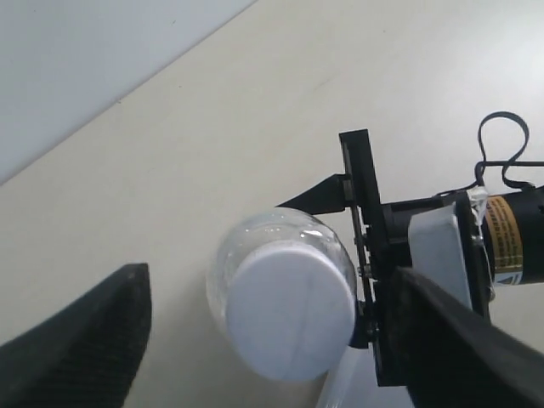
gripper advance needed to reach the label near <501, 221> ... 12 cm.
the label near <501, 221> left or right of hand ... Right.
the bottle near <280, 280> observed depth ... 12 cm.
